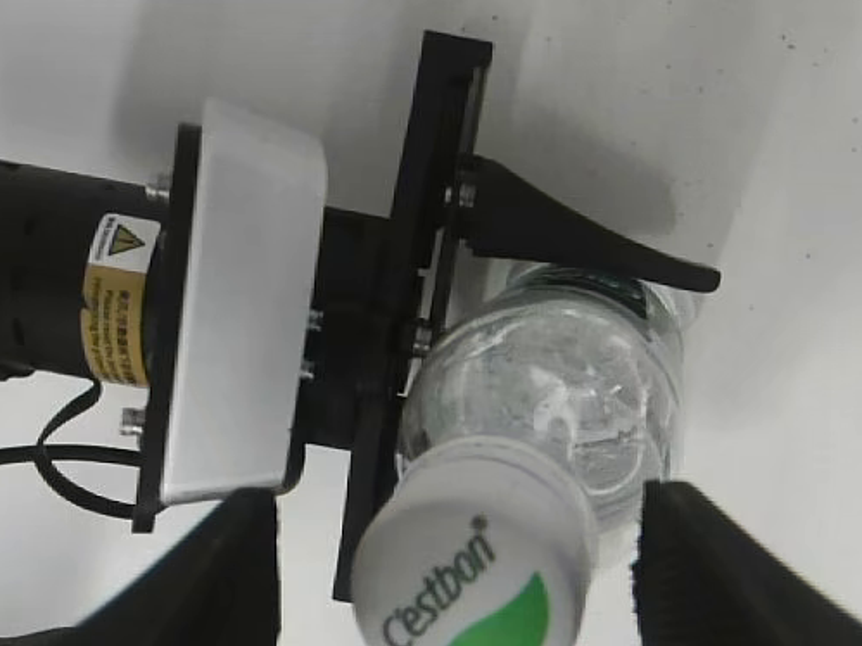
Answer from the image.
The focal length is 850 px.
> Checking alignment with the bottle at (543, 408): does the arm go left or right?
Right.
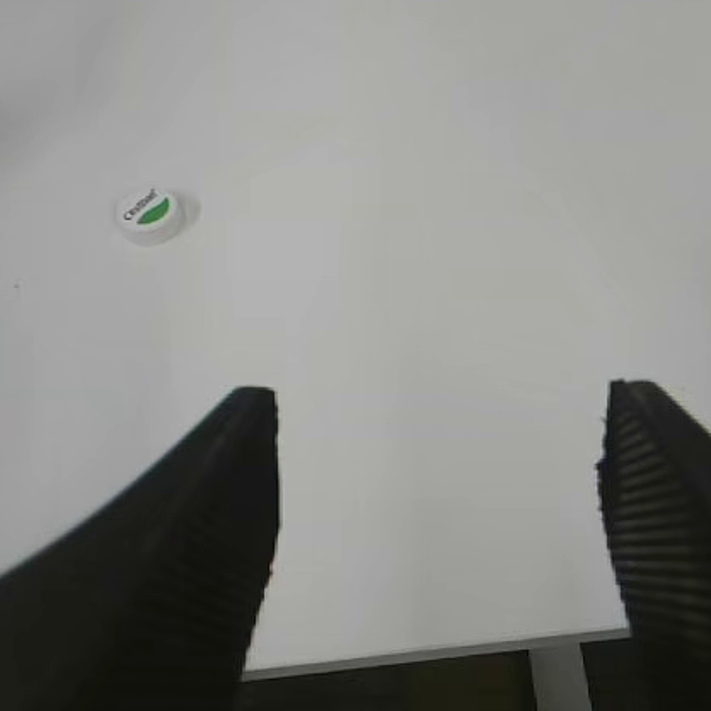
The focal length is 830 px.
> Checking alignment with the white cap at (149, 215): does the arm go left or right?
Left.
